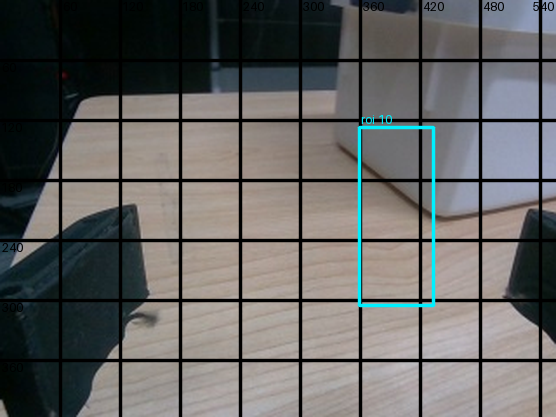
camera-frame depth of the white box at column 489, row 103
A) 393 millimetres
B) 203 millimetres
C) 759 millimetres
B) 203 millimetres

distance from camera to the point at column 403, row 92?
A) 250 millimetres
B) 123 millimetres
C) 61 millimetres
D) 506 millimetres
A) 250 millimetres

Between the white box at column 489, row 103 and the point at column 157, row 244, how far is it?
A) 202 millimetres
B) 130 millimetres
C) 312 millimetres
A) 202 millimetres

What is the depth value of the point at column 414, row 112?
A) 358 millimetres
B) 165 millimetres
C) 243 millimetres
C) 243 millimetres

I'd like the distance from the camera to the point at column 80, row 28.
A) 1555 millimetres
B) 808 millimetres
A) 1555 millimetres

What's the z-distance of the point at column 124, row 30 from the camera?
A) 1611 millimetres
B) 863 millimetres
A) 1611 millimetres

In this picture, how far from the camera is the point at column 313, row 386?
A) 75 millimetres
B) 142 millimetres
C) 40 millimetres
B) 142 millimetres

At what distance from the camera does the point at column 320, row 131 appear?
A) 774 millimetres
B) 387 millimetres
B) 387 millimetres

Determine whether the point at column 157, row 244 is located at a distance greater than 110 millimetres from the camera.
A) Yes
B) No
A) Yes

